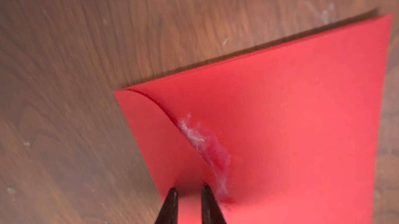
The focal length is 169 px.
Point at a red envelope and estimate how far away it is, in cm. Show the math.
Position in the image: (292, 136)
Endpoints: (151, 175), (378, 126)
Apparent span = √((378 − 151)² + (175 − 126)²) = 232 px
Real span ≈ 10.7 cm
Depth = focal length × real span ÷ apparent span = 169 × 10.7 ÷ 232 = 7.8 cm
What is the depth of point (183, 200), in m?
0.097
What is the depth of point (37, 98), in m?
0.090
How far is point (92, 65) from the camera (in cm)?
8.0
